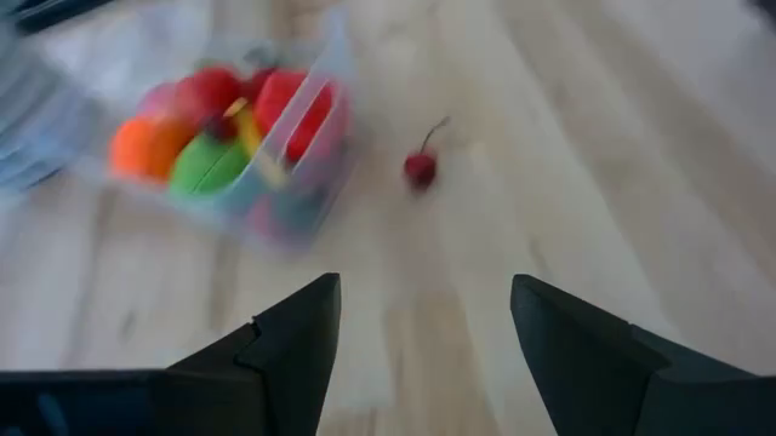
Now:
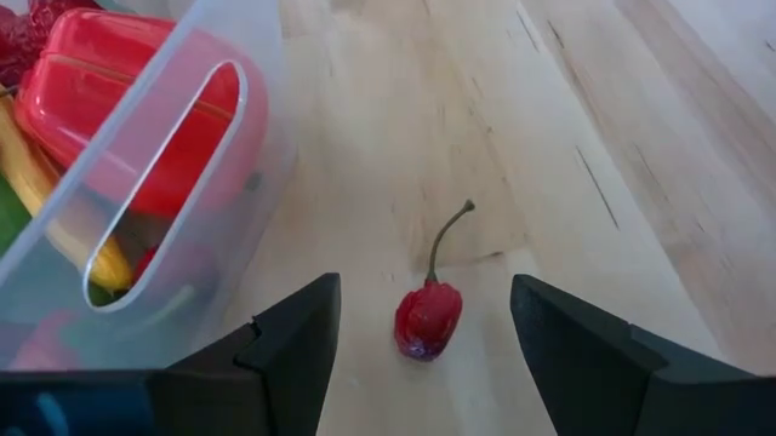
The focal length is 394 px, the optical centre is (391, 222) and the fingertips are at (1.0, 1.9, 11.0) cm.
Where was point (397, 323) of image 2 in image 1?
[404, 171]
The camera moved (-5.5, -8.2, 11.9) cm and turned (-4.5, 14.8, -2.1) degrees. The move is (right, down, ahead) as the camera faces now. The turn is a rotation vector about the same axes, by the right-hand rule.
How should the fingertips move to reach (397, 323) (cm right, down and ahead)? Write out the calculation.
Same point in image 1: (404, 171)
Lens distortion: small
Without the rotation = (404, 171) rotated by (4.5, -14.8, 2.1) degrees = (303, 136)
Shift in y = 136 − 323 = -187 px
Pixels from centre = 136 − 222 = -86 px
Depth = (focal length × move down − pixels from centre × move ahead) / shift = (394 × (-8.2) − (-86) × 11.9) / (-187) = (-3230.8 − (-1023.4)) / (-187) = -2207.4 / (-187) = 11.8 cm
Right of the camera = (x − centre x) × depth / focal length = (397 − 391) × 11.8 / 394 = 0.2 cm
Down from the camera = (y − centre y) × depth / focal length = (323 − 222) × 11.8 / 394 = 3.0 cm
Offset = (right, down, depth) − fingertips = (0.2, 3.0, 11.8) − (1.0, 1.9, 11.0) = (-0.8, 1.1, 0.8) cm
Is that point where the fingertips would close? maybe
